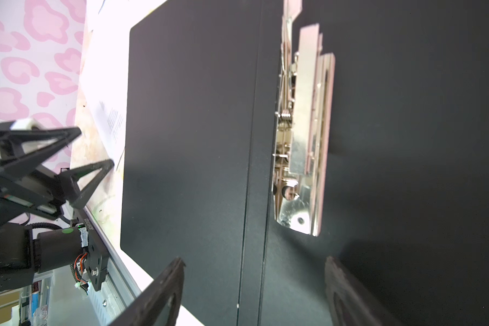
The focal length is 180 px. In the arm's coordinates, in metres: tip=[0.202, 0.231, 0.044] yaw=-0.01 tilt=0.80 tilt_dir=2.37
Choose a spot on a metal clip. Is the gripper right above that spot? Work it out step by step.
Metal clip: pixel (297, 139)
Going straight down, the gripper lands at: (280, 247)
Gap right in the image ≈ 0.018 m
Gap up in the image ≈ 0.063 m
Image right, in the arm's axes = (cos(yaw), sin(yaw)) = (cos(-0.01), sin(-0.01)) = (1.000, -0.010)
Image up, in the arm's axes = (-sin(yaw), cos(yaw)) = (0.010, 1.000)
Move = gap right * image right + gap up * image up = 0.018 * (1.000, -0.010) + 0.063 * (0.010, 1.000) = (0.019, 0.063) m
Target = tip + move = (0.202, 0.231) + (0.019, 0.063) = (0.221, 0.294) m
Length of the move = sqrt(0.019^2 + 0.063^2) = 0.066 m
Lined up (within 0.02 m)? 0.066 >= 0.02, so no
